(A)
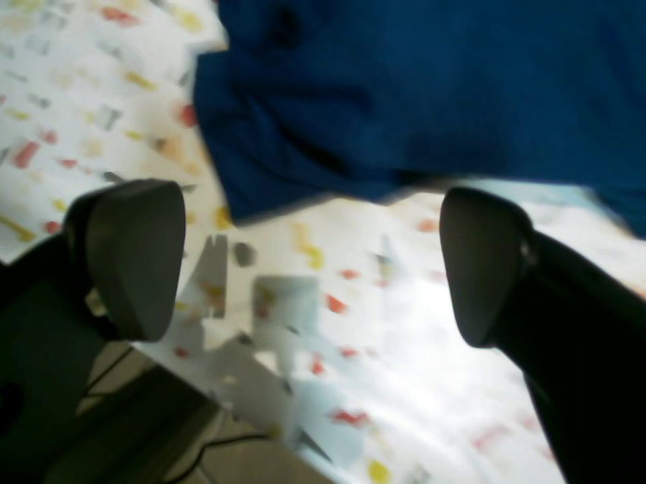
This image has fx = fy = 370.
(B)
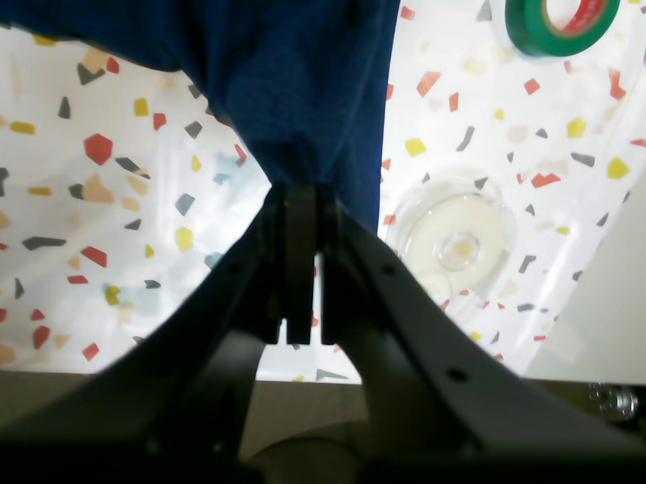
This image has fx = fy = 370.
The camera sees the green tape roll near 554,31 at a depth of 186 mm.
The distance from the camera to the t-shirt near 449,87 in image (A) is 180 mm.
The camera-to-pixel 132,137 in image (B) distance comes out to 176 mm.
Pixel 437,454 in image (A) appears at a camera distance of 193 mm.
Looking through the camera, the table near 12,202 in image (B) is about 176 mm away.
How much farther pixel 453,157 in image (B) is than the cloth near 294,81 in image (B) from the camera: 69 mm.
